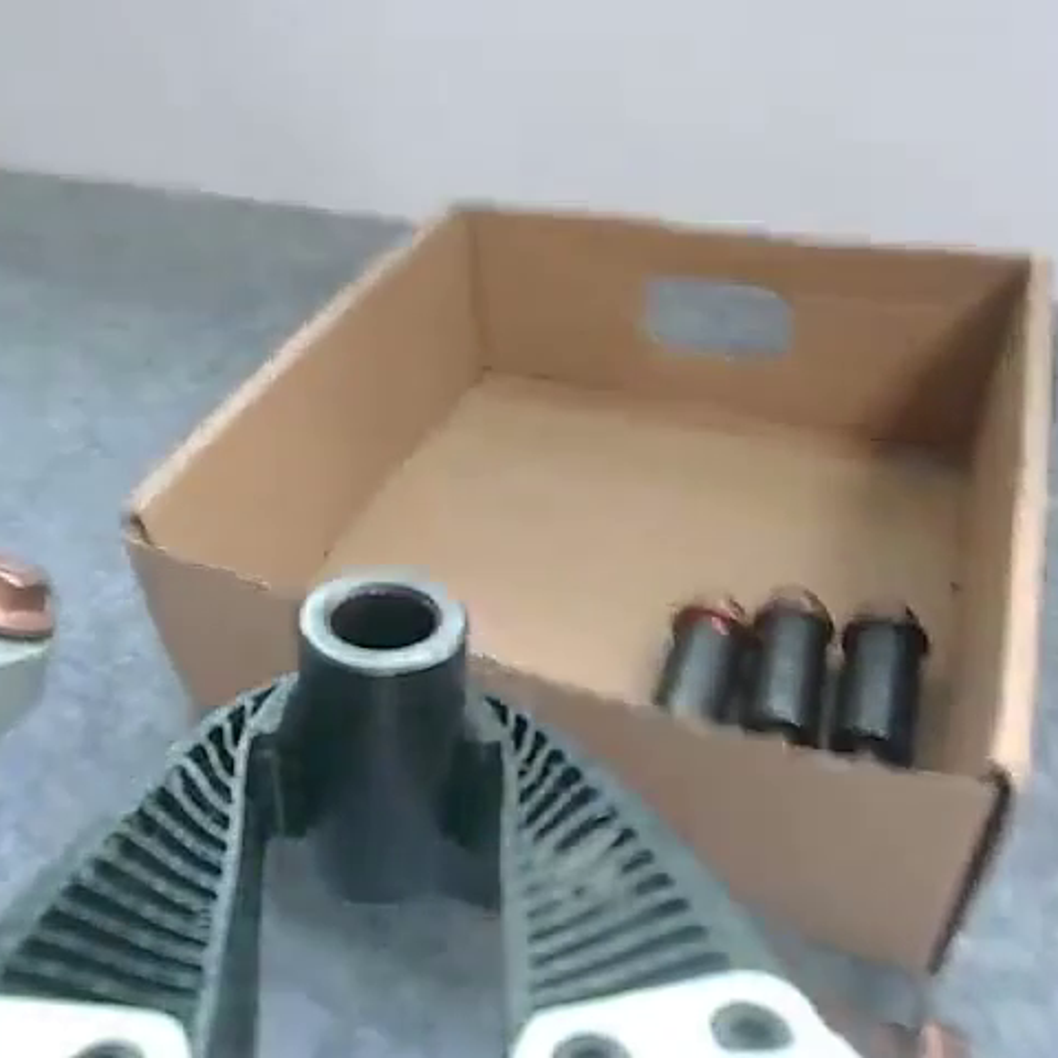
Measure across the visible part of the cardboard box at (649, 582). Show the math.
True size ≈ 19.4 cm
Edges: (125, 532), (1036, 619)
Size in the image = √((1036 − 125)² + (619 − 532)²) = 915 px
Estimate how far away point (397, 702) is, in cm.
10.5
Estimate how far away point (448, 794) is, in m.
0.117
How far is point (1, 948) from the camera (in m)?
0.081
